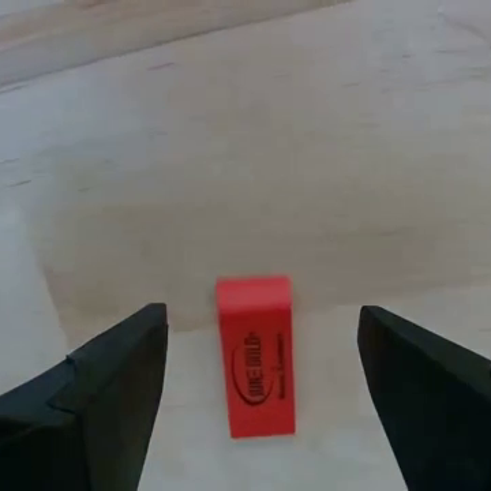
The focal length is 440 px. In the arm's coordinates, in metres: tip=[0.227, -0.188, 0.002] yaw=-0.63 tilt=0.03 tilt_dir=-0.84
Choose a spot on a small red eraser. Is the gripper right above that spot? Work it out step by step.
Small red eraser: pixel (255, 358)
Going straight down, the gripper lands at: (265, 298)
Gap right in the image ≈ -0.003 m
Gap up in the image ≈ -0.020 m
Image right, in the arm's axes = (cos(yaw), sin(yaw)) = (cos(-0.63), sin(-0.63)) = (0.808, -0.589)
Image up, in the arm's axes = (-sin(yaw), cos(yaw)) = (0.589, 0.808)
Move = gap right · image right + gap up · image up = -0.003 · (0.808, -0.589) + (-0.020) · (0.589, 0.808) = (-0.014, -0.014) m
New position = tip + move = (0.227, -0.188) + (-0.014, -0.014) = (0.213, -0.202) m
Distance to move = √((-0.014)² + (-0.014)²) = 0.01980 m
Lined up (within 0.02 m)? 0.01980 < 0.02, so yes
